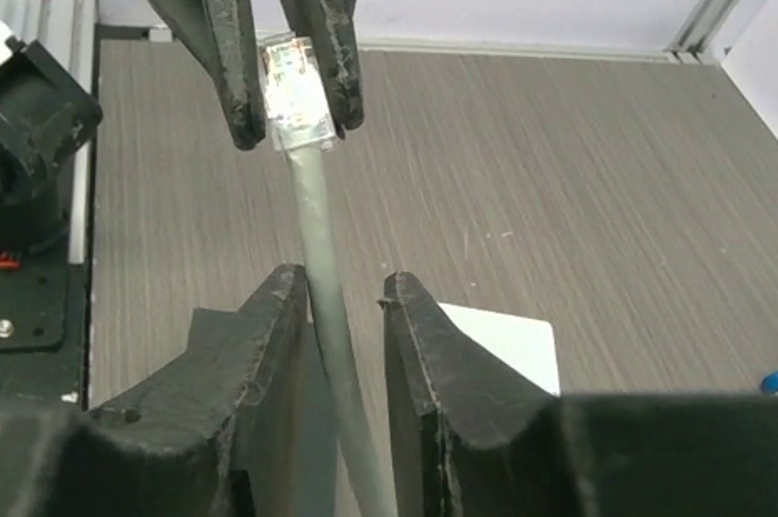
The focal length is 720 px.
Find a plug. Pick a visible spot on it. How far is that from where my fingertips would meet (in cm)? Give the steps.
Where the fingertips would meet: at (342, 288), depth ~ 14.9 cm
Plug: at (293, 92), depth ~ 13.4 cm
Forward = object depth - fingertip depth = 13.4 - 14.9 = -1.5 cm
Right of the fingertips ~ -0.9 cm
Down from the fingertips ~ -3.8 cm
Distance = sqrt(forward**2 + right**2 + down**2) = sqrt((-1.5)**2 + (-0.9)**2 + (-3.8)**2) = 4.2 cm
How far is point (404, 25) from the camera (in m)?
0.831
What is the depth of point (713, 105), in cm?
81.3
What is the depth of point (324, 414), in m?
0.456
